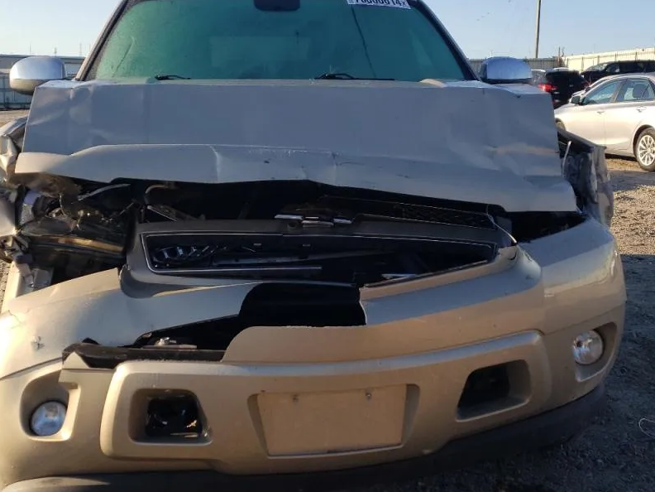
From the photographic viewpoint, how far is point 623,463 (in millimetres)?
2920

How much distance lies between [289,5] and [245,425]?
252cm

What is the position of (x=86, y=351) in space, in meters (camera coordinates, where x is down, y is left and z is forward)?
(0.27, 0.62, 1.96)

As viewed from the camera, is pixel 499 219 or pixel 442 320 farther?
pixel 499 219

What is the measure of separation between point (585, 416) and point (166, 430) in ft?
4.21

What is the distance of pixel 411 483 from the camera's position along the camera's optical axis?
2.74 meters

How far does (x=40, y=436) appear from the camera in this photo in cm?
199

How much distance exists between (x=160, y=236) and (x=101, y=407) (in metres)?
0.61

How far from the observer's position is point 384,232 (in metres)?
2.42

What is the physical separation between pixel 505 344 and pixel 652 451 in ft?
3.98

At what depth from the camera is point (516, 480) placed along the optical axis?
2.78 m

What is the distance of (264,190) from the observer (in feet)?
8.34

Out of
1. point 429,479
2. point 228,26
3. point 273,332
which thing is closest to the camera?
point 273,332

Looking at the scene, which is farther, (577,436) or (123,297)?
(577,436)

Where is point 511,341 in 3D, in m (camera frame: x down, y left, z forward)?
(0.26, -0.51, 2.20)

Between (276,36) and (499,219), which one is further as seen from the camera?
(276,36)

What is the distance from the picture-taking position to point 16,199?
2453 mm

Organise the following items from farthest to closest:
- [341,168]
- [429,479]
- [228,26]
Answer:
[228,26]
[429,479]
[341,168]

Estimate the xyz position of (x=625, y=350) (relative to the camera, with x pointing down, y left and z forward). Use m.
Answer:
(0.52, -1.49, 4.03)

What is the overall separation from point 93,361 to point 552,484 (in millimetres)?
1676

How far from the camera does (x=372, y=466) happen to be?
2.16 meters

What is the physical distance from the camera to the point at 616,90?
11681mm

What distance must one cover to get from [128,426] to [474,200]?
1.21 meters
